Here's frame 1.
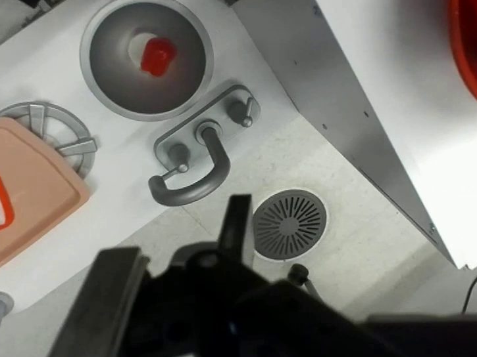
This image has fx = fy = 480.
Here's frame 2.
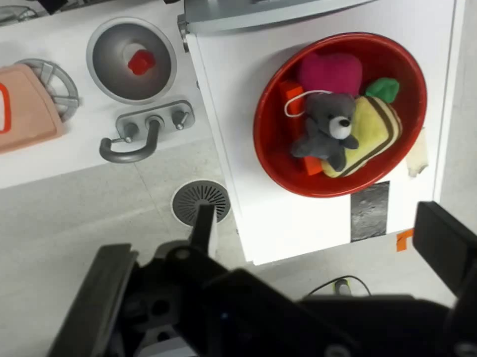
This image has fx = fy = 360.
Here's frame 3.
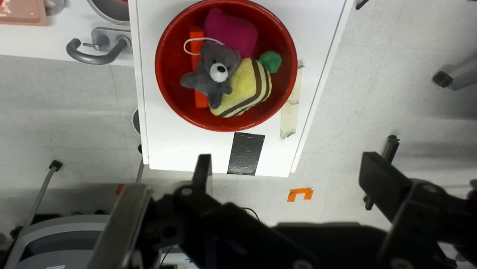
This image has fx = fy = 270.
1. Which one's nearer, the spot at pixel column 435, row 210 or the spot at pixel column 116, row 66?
The spot at pixel column 435, row 210 sits closer.
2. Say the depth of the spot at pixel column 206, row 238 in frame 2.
Approximately 12.5 cm.
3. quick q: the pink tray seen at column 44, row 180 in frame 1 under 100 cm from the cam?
Yes
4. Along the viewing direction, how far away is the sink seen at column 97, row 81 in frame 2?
70.2 cm from the camera.
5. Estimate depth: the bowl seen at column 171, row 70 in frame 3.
31.8 cm or so.
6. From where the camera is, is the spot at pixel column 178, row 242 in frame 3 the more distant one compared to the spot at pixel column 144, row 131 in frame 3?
No
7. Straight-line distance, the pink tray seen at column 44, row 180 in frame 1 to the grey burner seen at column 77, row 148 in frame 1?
approx 5.6 cm
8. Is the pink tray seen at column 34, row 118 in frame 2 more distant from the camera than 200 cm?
No
